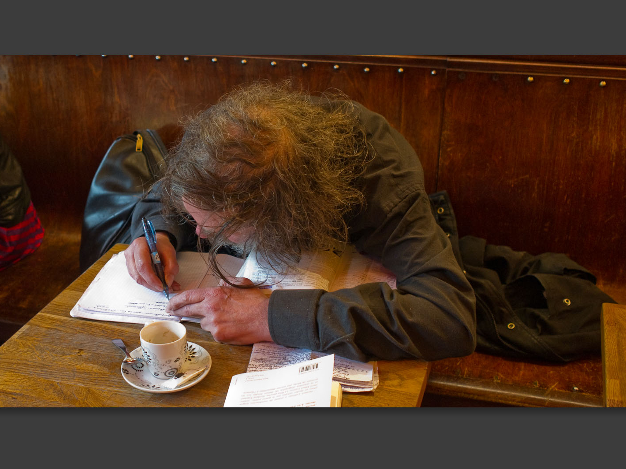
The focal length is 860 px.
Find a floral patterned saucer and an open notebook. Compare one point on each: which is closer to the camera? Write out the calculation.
Floral patterned saucer: pixel (154, 383), depth ≈ 112.0 cm
Open notebook: pixel (198, 274), depth ≈ 139.0 cm
Compare the depths: 112.0 < 139.0
Closer to the camera: floral patterned saucer
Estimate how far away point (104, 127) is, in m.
2.12
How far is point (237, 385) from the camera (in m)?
1.11
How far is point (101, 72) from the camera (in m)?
2.06
